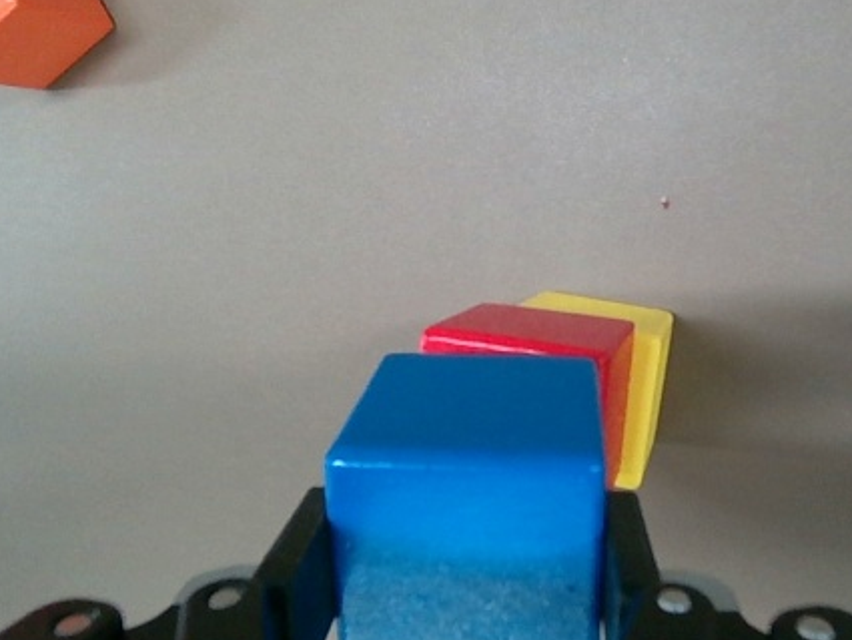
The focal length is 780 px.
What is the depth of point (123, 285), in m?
0.34
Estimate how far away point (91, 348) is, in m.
0.35
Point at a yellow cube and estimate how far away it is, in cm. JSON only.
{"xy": [654, 324], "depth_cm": 26.3}
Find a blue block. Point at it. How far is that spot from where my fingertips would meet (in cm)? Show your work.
Where the fingertips would meet: pixel (477, 534), depth ≈ 16.4 cm
Blue block: pixel (468, 458), depth ≈ 13.7 cm
Forward = object depth − fingertip depth = 13.7 − 16.4 = -2.7 cm
Right of the fingertips ≈ 0.0 cm
Down from the fingertips ≈ -2.3 cm
Total distance = √(forward² + right² + down²) = √((-2.7)² + 0.0² + (-2.3)²) = 3.5 cm
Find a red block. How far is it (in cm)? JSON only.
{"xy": [494, 328], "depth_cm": 21.0}
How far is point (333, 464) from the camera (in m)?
0.14
